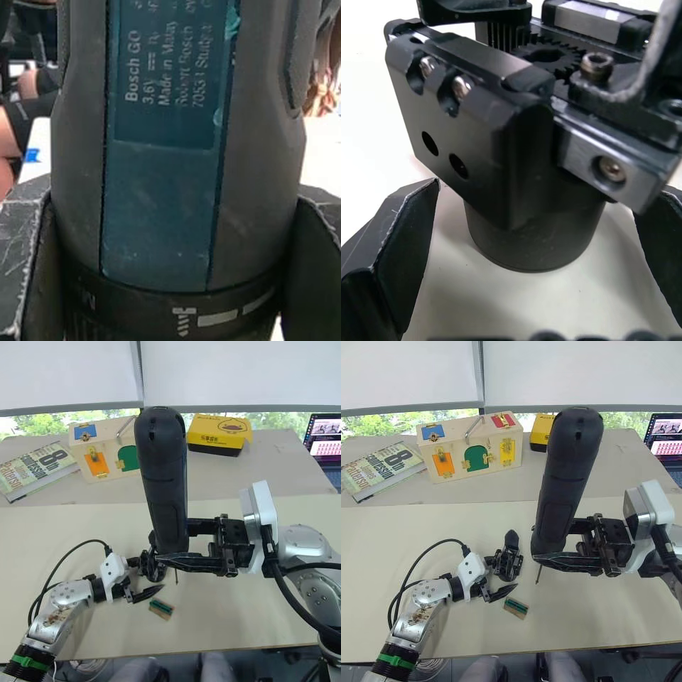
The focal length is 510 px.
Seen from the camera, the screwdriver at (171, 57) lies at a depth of 6.3 centimeters.
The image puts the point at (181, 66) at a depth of 6.3 centimeters.
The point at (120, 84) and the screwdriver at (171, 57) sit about 0.7 centimeters from each other.
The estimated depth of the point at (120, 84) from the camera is 6.4 centimeters.
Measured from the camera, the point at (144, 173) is 6.8 centimeters away.
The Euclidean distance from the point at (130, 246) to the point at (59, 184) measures 1.4 centimeters.
